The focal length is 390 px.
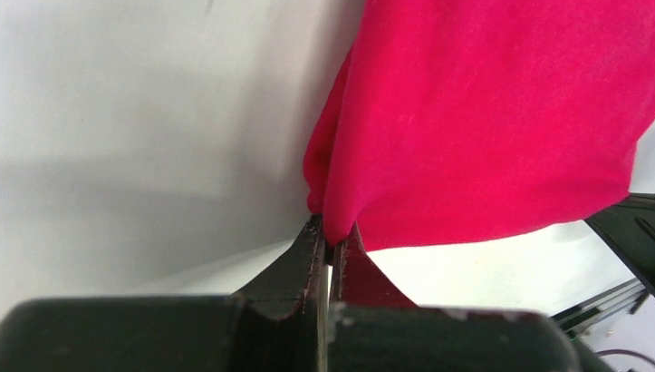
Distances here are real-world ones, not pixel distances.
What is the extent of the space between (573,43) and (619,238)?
0.150m

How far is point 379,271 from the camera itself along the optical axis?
0.300ft

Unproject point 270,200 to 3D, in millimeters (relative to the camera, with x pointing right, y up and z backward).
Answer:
(-19, -5, -136)

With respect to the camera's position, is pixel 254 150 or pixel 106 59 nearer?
pixel 106 59

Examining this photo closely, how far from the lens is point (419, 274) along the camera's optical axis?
21.9 cm

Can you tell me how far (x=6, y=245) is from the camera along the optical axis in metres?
0.103

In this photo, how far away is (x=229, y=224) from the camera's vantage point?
134mm

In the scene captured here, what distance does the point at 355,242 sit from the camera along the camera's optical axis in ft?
0.370

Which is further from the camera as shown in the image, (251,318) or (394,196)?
(394,196)

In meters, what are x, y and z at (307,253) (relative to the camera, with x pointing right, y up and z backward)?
(-0.005, -0.018, -0.104)

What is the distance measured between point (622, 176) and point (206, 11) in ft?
0.865

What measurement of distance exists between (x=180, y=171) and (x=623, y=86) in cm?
22.1

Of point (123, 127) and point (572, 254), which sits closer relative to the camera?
point (123, 127)

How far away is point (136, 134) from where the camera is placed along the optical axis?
0.337 feet

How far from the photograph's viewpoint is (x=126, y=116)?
0.325 feet

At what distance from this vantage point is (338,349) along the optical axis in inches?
1.23

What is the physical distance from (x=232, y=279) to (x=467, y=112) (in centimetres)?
11.3

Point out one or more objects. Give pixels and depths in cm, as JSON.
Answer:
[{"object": "pinched cloth", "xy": [473, 95], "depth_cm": 15.2}]
